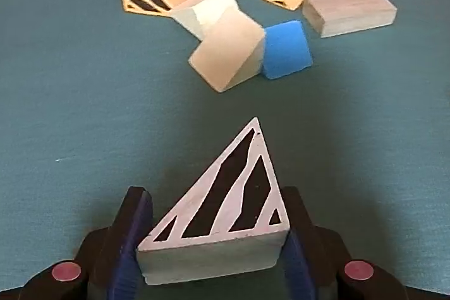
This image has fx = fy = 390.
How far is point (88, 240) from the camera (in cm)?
9.3
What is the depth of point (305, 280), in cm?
7.9
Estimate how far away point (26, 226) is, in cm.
14.4
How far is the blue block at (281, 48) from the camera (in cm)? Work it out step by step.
Actual size ≈ 2.8 cm
Edges: (274, 24), (289, 73)
Size in pixels = √((289 − 274)² + (73 − 24)²) = 51 px
Distance from the camera = focal length × actual size ÷ size in pixels = 390 × 2.8 ÷ 51 = 21.4 cm
